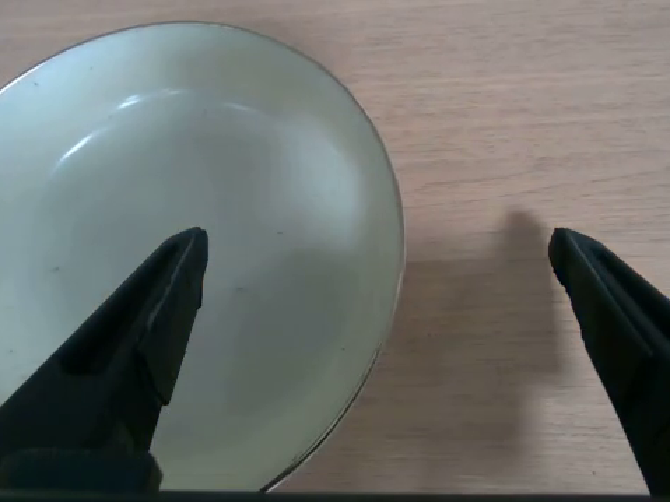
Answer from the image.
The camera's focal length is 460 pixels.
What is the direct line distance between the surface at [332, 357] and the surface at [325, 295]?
About 21 millimeters
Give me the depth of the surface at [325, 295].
About 156 millimeters
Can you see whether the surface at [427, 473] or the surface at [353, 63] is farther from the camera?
The surface at [353, 63]
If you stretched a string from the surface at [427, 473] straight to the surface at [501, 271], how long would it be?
About 67 millimeters
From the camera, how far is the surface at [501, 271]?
About 150 millimeters
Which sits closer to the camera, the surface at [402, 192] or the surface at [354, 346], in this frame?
The surface at [354, 346]
